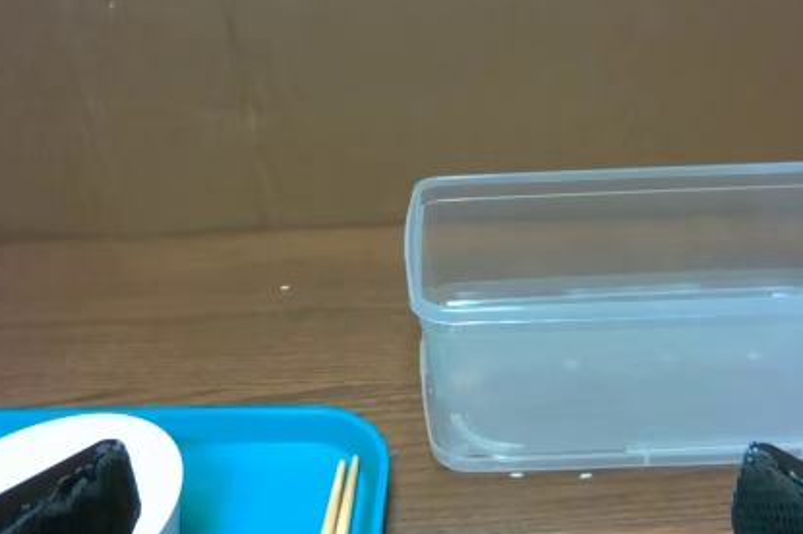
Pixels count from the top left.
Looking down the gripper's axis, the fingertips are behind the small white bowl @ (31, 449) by 16 centimetres.
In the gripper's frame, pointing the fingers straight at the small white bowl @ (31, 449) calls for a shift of 19 centimetres to the left and 14 centimetres down.
